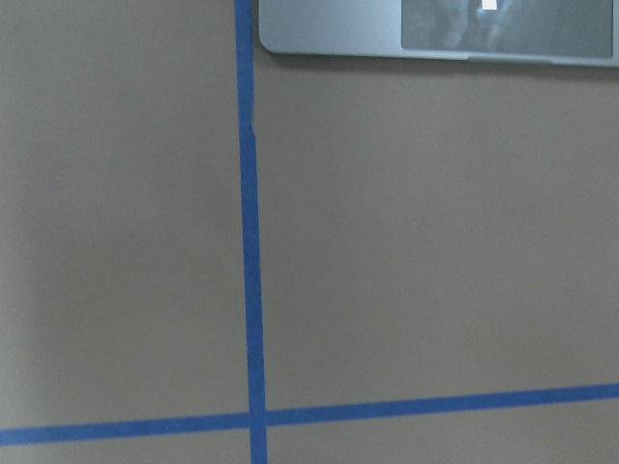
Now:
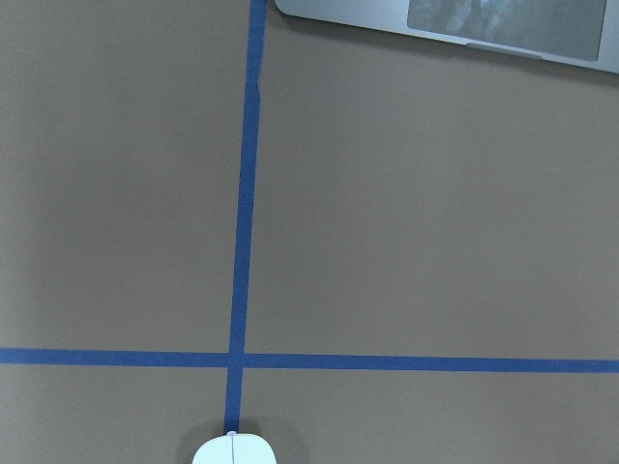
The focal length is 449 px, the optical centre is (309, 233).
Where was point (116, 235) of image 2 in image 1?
[121, 298]
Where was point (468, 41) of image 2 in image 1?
[469, 54]
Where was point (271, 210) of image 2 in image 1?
[279, 255]
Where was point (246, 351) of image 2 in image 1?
[267, 408]
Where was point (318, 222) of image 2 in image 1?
[330, 263]
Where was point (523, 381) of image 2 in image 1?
[578, 414]
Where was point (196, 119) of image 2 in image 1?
[192, 169]
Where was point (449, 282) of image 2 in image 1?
[480, 313]
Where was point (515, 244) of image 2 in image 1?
[549, 263]
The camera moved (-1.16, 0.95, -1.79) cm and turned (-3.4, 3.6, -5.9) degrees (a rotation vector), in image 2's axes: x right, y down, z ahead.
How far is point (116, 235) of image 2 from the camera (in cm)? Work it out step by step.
In image 1: (121, 298)
Lens distortion: small
Without the rotation = (121, 298) rotated by (3.4, -3.6, 5.9) degrees = (84, 251)
Disparity in x = 84 - 116 = -32 px
Pixels from centre = 84 - 309 = -225 px
Depth = (focal length * move right - pixels from centre * move ahead) / disparity = (449 * (-1.16) - (-225) * (-1.79)) / (-32) = (-520.84 - 402.75) / (-32) = -923.59 / (-32) = 28.9 cm
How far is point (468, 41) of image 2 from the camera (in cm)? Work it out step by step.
In image 1: (469, 54)
Lens distortion: small
Without the rotation = (469, 54) rotated by (3.4, -3.6, 5.9) degrees = (460, 43)
Disparity in x = 460 - 468 = -8 px, too small to triangulate
Depth by eye ≈ 29.5 cm
